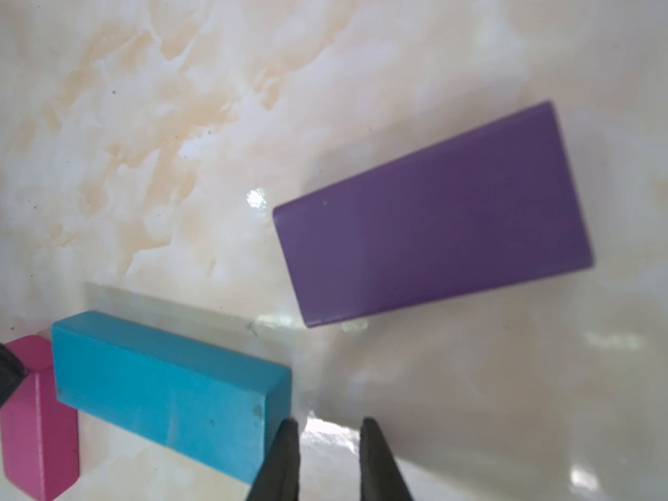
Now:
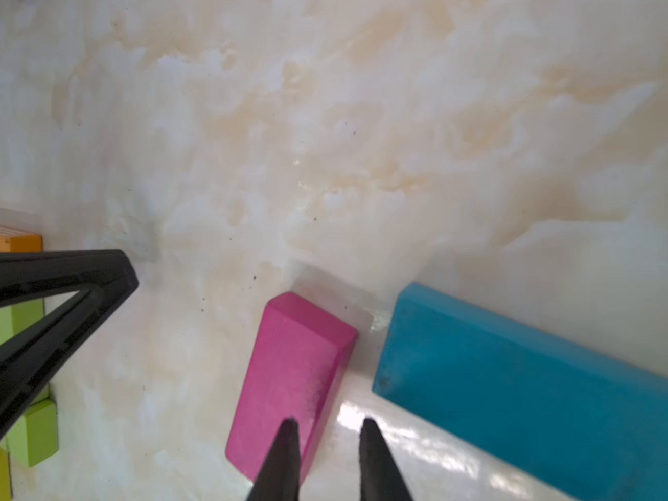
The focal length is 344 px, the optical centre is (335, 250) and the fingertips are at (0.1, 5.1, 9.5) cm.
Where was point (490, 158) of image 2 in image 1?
[102, 213]
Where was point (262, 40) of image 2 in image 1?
out of view
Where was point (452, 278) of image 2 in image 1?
[108, 302]
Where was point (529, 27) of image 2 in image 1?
[95, 120]
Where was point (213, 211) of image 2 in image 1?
out of view
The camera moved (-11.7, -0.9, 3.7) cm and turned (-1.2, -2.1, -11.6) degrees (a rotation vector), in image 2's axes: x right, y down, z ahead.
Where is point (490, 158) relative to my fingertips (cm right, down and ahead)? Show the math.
Same point in image 1: (102, 213)
Lens distortion: small
Without the rotation = (102, 213) rotated by (1.2, 2.1, 11.6) degrees = (132, 163)
Parallax in x = 132 - 490 = -358 px
Pixels from centre = 132 - 335 = -203 px
Depth = (focal length · move right - pixels from centre · move ahead) / parallax = (344 · (-11.7) - (-203) · 3.7) / (-358) = (-4024.8 - (-751.1)) / (-358) = -3273.7 / (-358) = 9.1 cm
Right of the camera = (x - centre x) · depth / focal length = (490 - 335) · 9.1 / 344 = 4.1 cm
Down from the camera = (y - centre y) · depth / focal length = (158 - 250) · 9.1 / 344 = -2.4 cm
Offset = (right, down, depth) - fingertips = (4.1, -2.4, 9.1) - (0.1, 5.1, 9.5) = (4.0, -7.5, -0.4) cm
If I closed now, would that point be between the fingertips? no
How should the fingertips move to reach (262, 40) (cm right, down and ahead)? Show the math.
Same point in image 1: out of view, so can't triangulate
Depth ≈ 11.7 cm
Right of the camera ≈ -2.5 cm
Down from the camera ≈ -6.7 cm
Offset = (right, down, depth) - fingertips = (-2.5, -6.7, 11.7) - (0.1, 5.1, 9.5) = (-2.6, -11.8, 2.2) cm
If I closed now, would that point be between the fingertips? no
